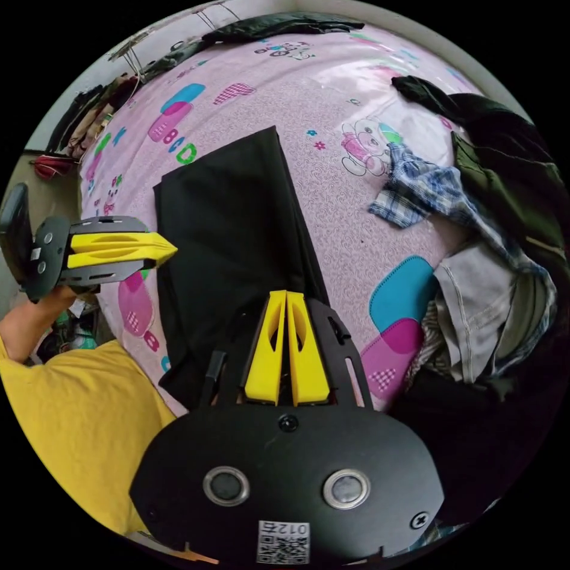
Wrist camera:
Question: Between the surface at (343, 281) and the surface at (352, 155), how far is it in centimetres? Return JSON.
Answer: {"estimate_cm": 19.5}

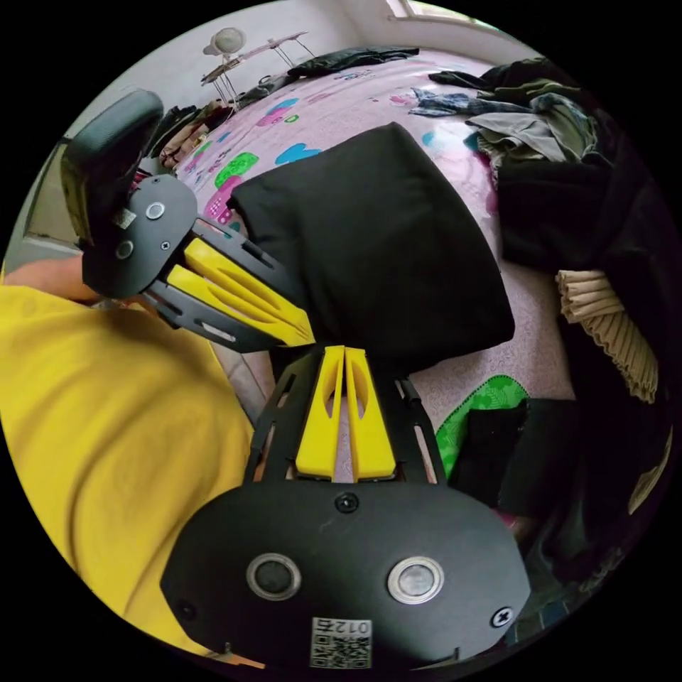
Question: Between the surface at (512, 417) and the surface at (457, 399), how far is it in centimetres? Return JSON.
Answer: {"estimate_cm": 6.6}

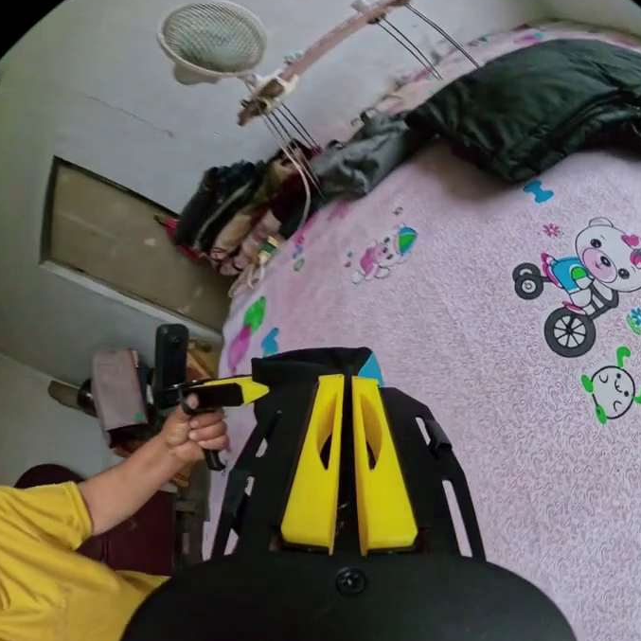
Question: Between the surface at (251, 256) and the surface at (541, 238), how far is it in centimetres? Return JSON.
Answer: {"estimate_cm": 103.8}

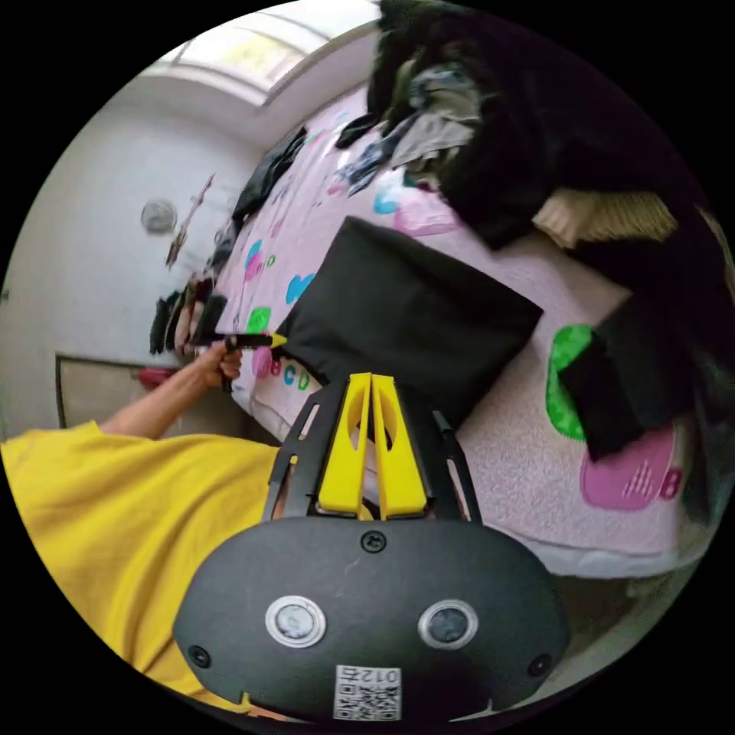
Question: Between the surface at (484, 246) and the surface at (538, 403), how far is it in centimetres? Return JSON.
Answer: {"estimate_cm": 21.5}

